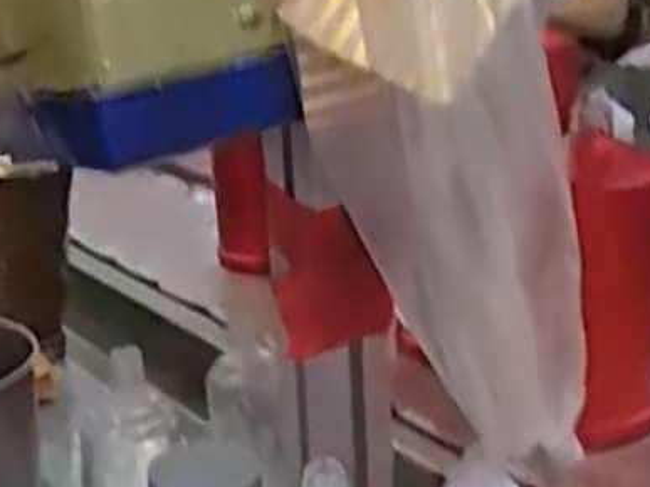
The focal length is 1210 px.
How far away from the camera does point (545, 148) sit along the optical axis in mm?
443

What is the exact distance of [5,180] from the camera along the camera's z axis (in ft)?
2.915

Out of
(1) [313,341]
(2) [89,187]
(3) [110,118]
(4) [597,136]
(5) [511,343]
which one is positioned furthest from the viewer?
(2) [89,187]

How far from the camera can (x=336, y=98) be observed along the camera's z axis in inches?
18.28

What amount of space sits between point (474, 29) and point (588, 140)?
24.2 centimetres

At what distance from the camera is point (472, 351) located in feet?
1.583

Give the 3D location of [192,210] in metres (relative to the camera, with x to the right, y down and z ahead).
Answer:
(-0.122, -0.030, 1.108)

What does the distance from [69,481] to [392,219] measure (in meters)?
0.371

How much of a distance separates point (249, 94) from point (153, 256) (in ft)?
2.257

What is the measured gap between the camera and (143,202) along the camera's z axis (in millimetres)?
1072

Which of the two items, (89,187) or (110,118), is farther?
(89,187)

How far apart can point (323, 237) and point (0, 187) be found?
417 mm

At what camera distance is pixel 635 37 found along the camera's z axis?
2.182m

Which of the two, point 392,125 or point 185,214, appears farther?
point 185,214

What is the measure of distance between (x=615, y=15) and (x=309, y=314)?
1.623m

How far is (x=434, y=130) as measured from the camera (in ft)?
1.493

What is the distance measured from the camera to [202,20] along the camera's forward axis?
1.393 ft

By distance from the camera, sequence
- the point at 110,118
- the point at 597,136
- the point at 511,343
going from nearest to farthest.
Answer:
the point at 110,118 < the point at 511,343 < the point at 597,136

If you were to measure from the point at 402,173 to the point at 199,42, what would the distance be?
104mm

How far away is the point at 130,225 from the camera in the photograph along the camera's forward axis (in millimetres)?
1083

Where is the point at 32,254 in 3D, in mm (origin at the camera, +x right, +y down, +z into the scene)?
(-217, 8, 893)

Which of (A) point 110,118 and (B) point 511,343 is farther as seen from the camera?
(B) point 511,343

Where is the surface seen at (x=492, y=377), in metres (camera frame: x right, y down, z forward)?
(0.066, 0.052, 0.475)
